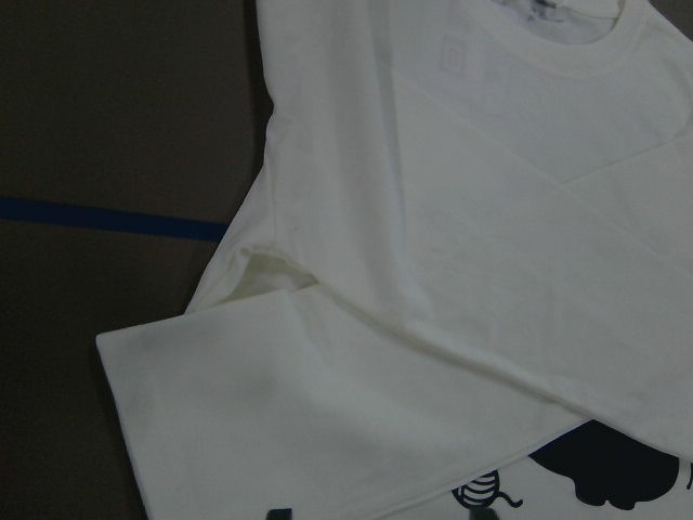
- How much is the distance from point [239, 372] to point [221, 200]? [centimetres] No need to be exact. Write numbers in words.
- nine centimetres
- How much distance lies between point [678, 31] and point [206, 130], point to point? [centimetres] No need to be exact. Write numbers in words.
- forty-two centimetres
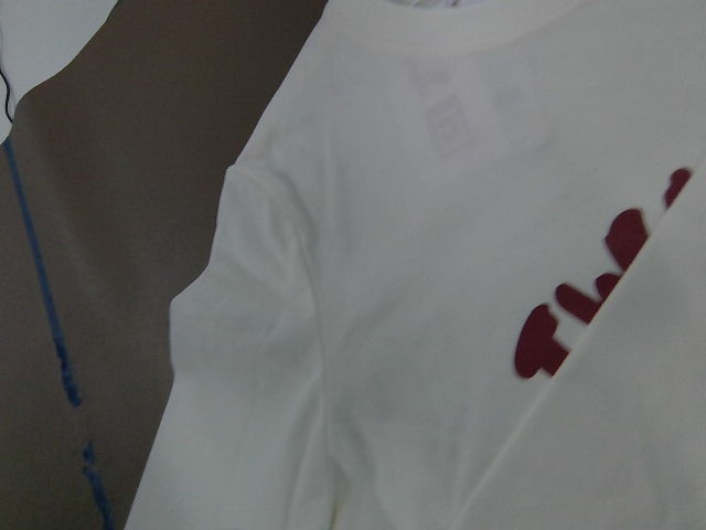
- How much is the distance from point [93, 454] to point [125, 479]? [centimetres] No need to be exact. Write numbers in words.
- four centimetres
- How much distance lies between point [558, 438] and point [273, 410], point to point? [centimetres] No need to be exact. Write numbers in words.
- fifteen centimetres
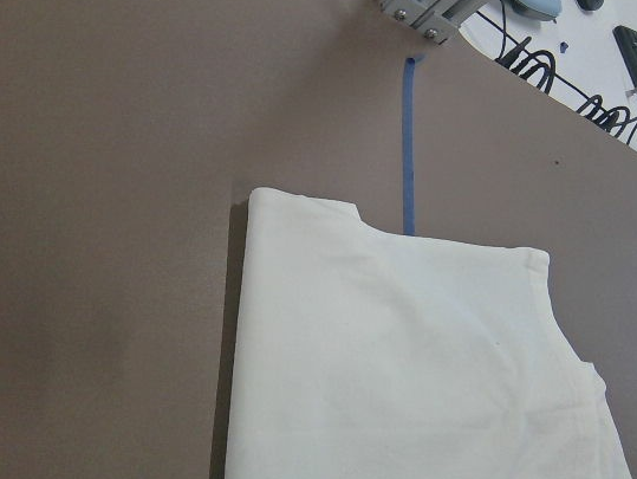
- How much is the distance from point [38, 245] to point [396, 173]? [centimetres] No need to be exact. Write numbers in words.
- twenty-four centimetres
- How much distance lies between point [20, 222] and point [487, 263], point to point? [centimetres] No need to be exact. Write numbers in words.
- thirty-one centimetres
